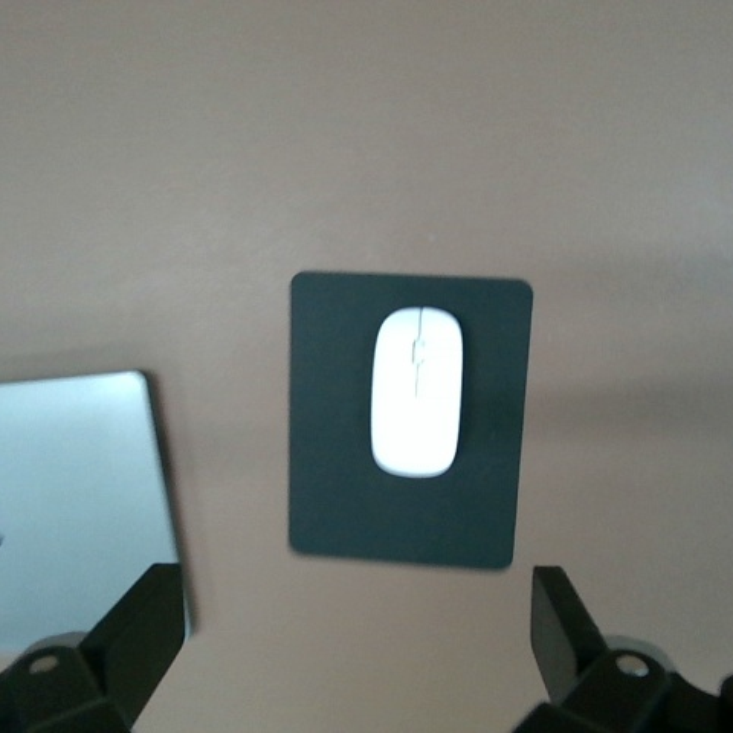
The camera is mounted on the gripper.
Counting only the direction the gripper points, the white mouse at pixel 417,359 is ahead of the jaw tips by 22.4 cm.
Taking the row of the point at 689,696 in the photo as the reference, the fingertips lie above it.
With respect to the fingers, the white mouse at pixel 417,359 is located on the right.
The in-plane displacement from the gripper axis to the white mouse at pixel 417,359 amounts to 2.5 cm to the right and 5.2 cm up.
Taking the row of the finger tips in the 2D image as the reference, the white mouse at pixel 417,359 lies above it.
